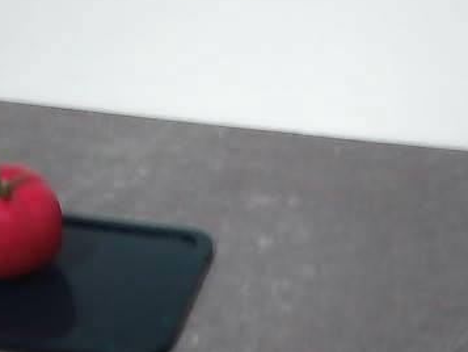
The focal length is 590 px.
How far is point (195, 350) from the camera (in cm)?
36.6
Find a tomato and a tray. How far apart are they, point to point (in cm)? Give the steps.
Tomato: at (1, 213), depth: about 37.5 cm
Tray: at (113, 300), depth: about 39.8 cm
Gap in the image plane: about 8.6 cm
Depth gap = 39.8 - 37.5 = 2.3 cm
Total distance = sqrt(gap in the image plane^2 + depth gap^2) = sqrt(8.6^2 + 2.3^2) = 8.9 cm
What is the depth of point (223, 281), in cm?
43.3
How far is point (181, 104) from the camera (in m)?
0.726
